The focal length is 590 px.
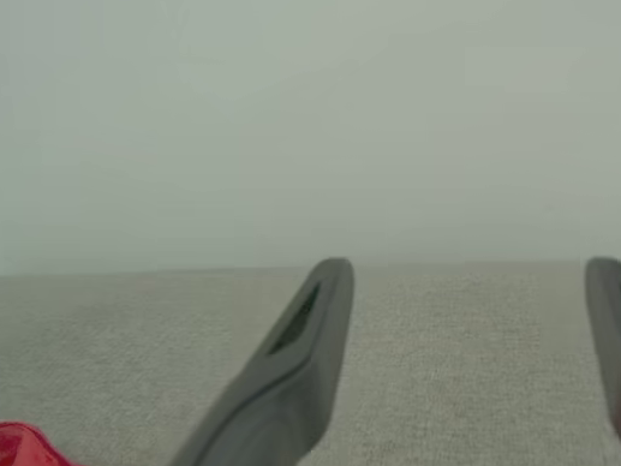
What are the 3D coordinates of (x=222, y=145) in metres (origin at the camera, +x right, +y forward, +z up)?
(-0.099, 0.741, 0.104)

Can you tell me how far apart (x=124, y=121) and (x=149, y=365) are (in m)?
0.440

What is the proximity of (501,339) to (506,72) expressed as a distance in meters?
0.336

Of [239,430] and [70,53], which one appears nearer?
[239,430]

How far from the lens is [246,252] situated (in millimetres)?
790

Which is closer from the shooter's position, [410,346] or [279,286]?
[410,346]

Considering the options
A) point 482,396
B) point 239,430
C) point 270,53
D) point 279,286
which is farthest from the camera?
point 270,53

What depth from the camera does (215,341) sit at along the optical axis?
0.429 metres

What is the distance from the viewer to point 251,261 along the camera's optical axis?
31.15 inches

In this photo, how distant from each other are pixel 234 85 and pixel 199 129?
0.073 meters

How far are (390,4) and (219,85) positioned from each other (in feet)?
0.729

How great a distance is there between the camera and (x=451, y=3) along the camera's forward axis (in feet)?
1.897

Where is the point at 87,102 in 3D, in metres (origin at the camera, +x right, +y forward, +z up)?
(-0.260, 0.788, 0.157)

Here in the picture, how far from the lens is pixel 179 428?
348mm

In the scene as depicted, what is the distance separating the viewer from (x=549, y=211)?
2.028 feet

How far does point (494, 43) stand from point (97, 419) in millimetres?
474

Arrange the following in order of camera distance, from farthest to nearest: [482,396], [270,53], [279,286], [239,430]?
1. [270,53]
2. [279,286]
3. [482,396]
4. [239,430]

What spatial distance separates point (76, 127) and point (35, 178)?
0.107 meters

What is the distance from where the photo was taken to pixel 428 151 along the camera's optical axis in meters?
0.646

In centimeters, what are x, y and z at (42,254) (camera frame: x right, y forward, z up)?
(-36.0, 91.9, -2.9)

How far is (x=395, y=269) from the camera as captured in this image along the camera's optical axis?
1.619 ft

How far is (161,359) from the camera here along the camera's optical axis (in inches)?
16.61

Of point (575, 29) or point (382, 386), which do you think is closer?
point (382, 386)
